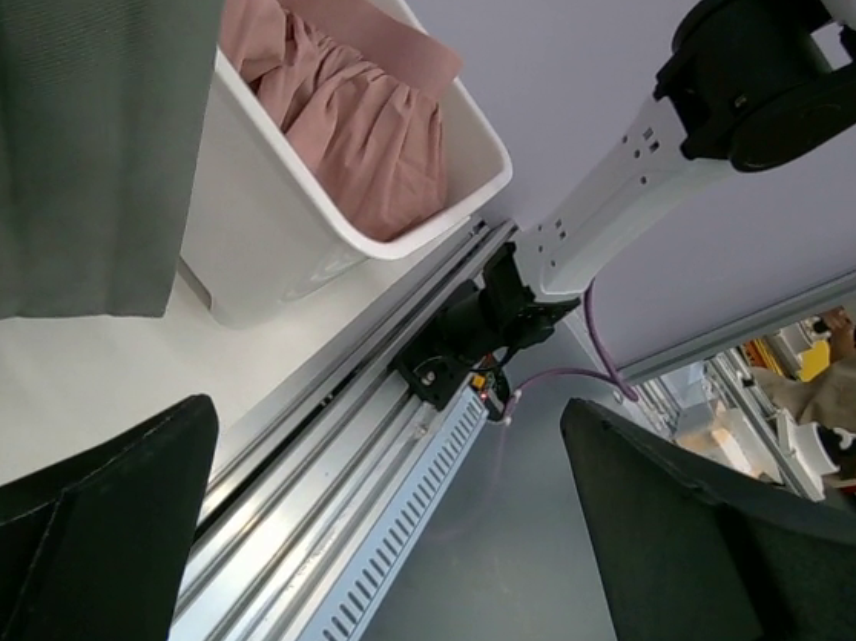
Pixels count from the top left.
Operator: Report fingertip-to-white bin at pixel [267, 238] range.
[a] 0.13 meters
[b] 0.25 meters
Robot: [b] 0.25 meters
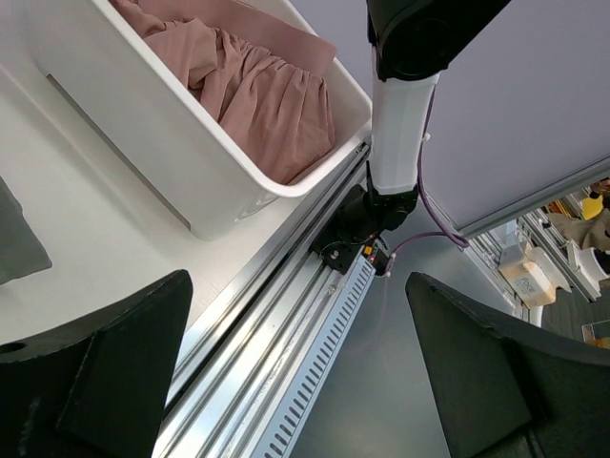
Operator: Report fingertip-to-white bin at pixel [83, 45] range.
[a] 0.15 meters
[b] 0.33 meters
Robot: [b] 0.33 meters
